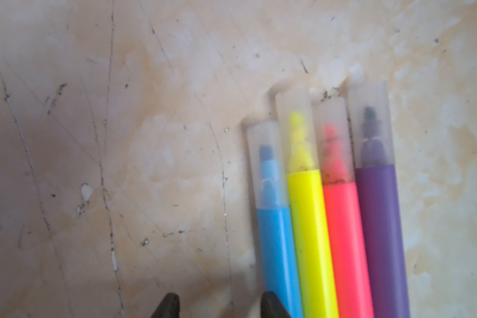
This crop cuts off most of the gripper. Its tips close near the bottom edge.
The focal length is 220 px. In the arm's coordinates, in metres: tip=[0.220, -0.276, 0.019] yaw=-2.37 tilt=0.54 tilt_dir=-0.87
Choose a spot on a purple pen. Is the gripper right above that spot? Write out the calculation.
Purple pen: pixel (362, 107)
Spot straight below the gripper: (218, 295)
Gap right in the picture ≈ 0.070 m
Gap up in the picture ≈ 0.083 m
Picture right, in the arm's axes = (cos(yaw), sin(yaw)) = (cos(-2.37), sin(-2.37)) = (-0.717, -0.697)
Picture up, in the arm's axes = (-sin(yaw), cos(yaw)) = (0.697, -0.717)
Move = gap right · picture right + gap up · picture up = 0.070 · (-0.717, -0.697) + 0.083 · (0.697, -0.717) = (0.008, -0.108) m
New position = tip + move = (0.220, -0.276) + (0.008, -0.108) = (0.228, -0.384) m
Length of the move = √(0.008² + (-0.108)²) = 0.108 m
Lined up (within 0.02 m)? 0.108 ≥ 0.02, so no
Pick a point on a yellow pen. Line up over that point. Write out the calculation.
Yellow pen: pixel (320, 311)
Spot straight below the gripper: (218, 295)
Gap right in the picture ≈ 0.045 m
Gap up in the picture ≈ -0.004 m
Picture right, in the arm's axes = (cos(yaw), sin(yaw)) = (cos(-2.37), sin(-2.37)) = (-0.717, -0.697)
Picture up, in the arm's axes = (-sin(yaw), cos(yaw)) = (0.697, -0.717)
Move = gap right · picture right + gap up · picture up = 0.045 · (-0.717, -0.697) + (-0.004) · (0.697, -0.717) = (-0.035, -0.028) m
New position = tip + move = (0.220, -0.276) + (-0.035, -0.028) = (0.185, -0.304) m
Length of the move = √((-0.035)² + (-0.028)²) = 0.045 m
Lined up to begin with (within 0.02 m)? 0.045 ≥ 0.02, so no
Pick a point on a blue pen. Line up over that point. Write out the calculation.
Blue pen: pixel (270, 196)
Spot straight below the gripper: (218, 295)
Gap right in the picture ≈ 0.024 m
Gap up in the picture ≈ 0.043 m
Picture right, in the arm's axes = (cos(yaw), sin(yaw)) = (cos(-2.37), sin(-2.37)) = (-0.717, -0.697)
Picture up, in the arm's axes = (-sin(yaw), cos(yaw)) = (0.697, -0.717)
Move = gap right · picture right + gap up · picture up = 0.024 · (-0.717, -0.697) + 0.043 · (0.697, -0.717) = (0.013, -0.048) m
New position = tip + move = (0.220, -0.276) + (0.013, -0.048) = (0.233, -0.324) m
Length of the move = √(0.013² + (-0.048)²) = 0.050 m
Lined up to begin with (within 0.02 m)? 0.050 ≥ 0.02, so no
